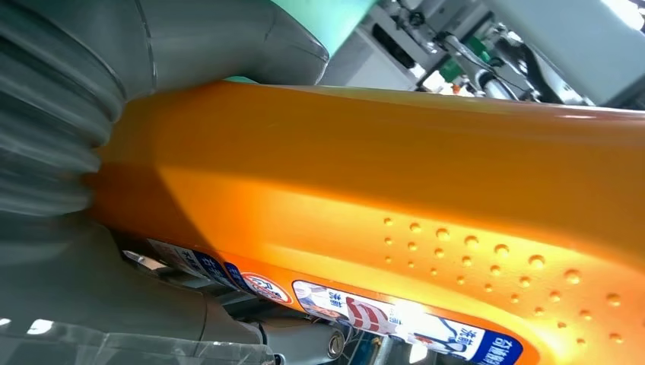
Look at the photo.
How far is the spot at pixel [617, 97] from where the picture was taken?

Around 104.4 cm

